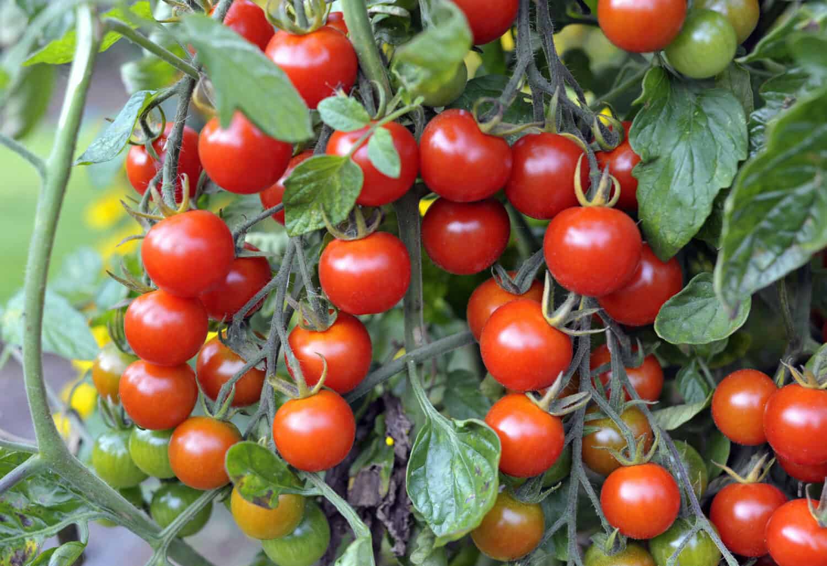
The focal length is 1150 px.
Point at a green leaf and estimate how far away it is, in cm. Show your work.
Location: (682, 156)
Edge pixels: (666, 259), (694, 84)
Apparent size = sqrt((694 - 666)^2 + (259 - 84)^2) = 177 px
Real size ≈ 5.9 cm
Distance from the camera = focal length * real size / apparent size = 1150 * 5.9 / 177 = 38.3 cm
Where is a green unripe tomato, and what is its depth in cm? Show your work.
Location: (703, 44)
Edge pixels: (681, 72), (724, 17)
Apparent size = sqrt((724 - 681)^2 + (72 - 17)^2) = 70 px
Real size ≈ 2.3 cm
Distance from the camera = focal length * real size / apparent size = 1150 * 2.3 / 70 = 37.8 cm
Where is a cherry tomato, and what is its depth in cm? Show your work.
Location: (592, 250)
Edge pixels: (542, 243), (640, 256)
Apparent size = sqrt((640 - 542)^2 + (256 - 243)^2) = 99 px
Real size ≈ 3.1 cm
Distance from the camera = focal length * real size / apparent size = 1150 * 3.1 / 99 = 36.0 cm
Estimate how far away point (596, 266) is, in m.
0.364
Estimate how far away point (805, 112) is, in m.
0.308
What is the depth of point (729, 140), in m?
0.382
